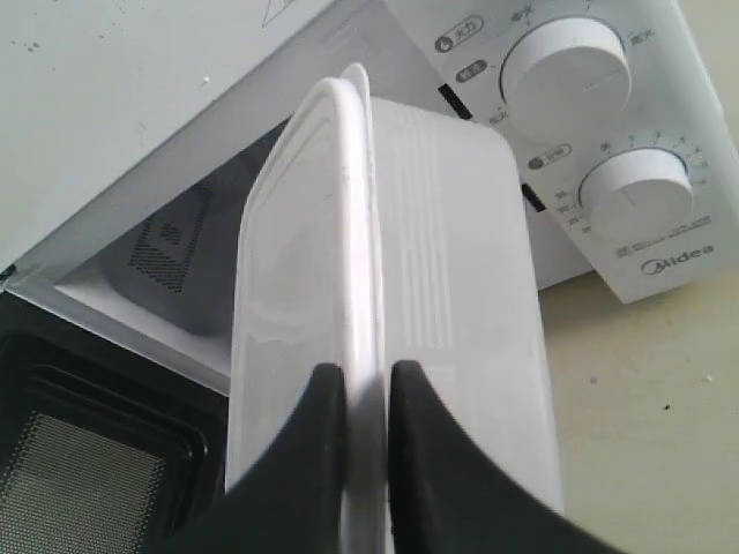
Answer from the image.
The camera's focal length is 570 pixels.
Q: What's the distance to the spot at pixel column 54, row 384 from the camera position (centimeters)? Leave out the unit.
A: 40.7
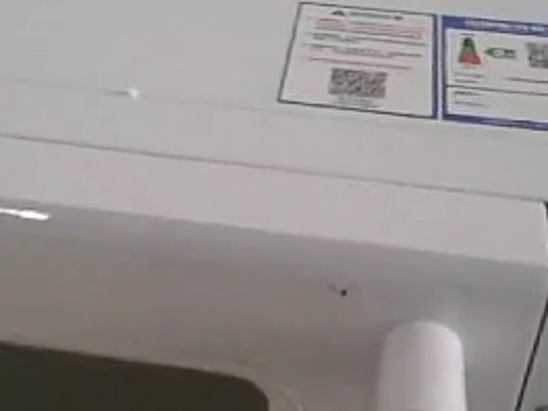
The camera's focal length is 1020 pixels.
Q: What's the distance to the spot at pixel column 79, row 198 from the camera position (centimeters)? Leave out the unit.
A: 25.4
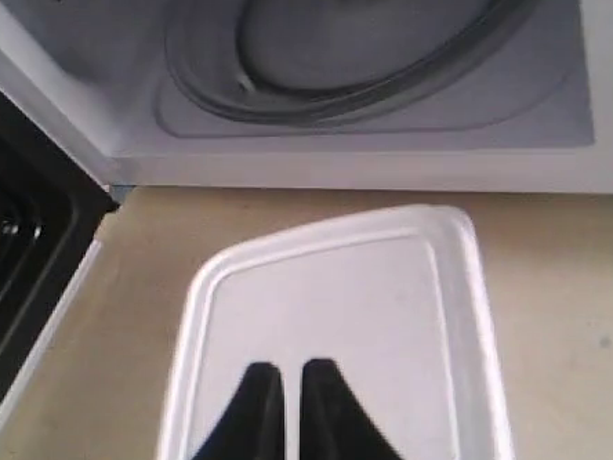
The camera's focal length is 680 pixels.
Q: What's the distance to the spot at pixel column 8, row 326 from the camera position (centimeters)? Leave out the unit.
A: 39.2
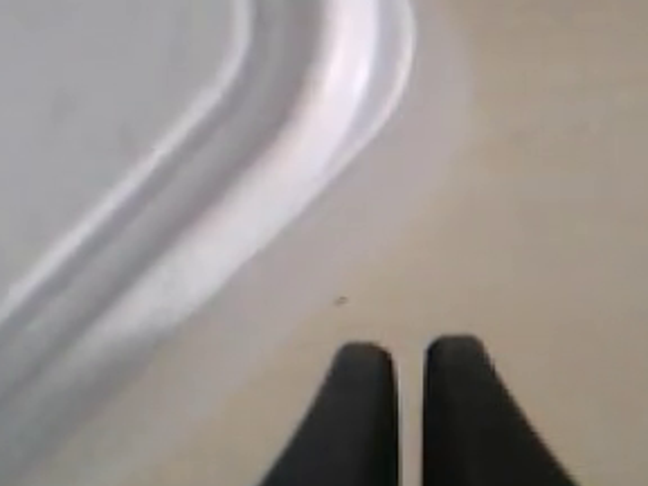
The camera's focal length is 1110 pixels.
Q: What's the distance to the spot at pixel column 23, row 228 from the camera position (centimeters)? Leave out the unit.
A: 21.7
